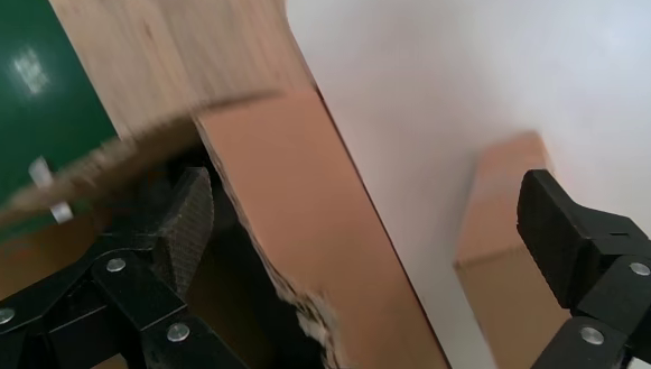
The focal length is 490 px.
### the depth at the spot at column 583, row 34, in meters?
Maybe 0.370 meters.

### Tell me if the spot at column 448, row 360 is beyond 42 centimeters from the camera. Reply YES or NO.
YES

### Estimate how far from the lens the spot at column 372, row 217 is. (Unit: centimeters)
The depth is 47.9 centimeters.

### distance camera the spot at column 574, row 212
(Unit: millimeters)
Maybe 129 millimeters.

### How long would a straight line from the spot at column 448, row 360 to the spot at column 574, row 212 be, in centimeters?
Looks like 44.0 centimeters.

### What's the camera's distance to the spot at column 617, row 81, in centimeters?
Looks like 37.7 centimeters.

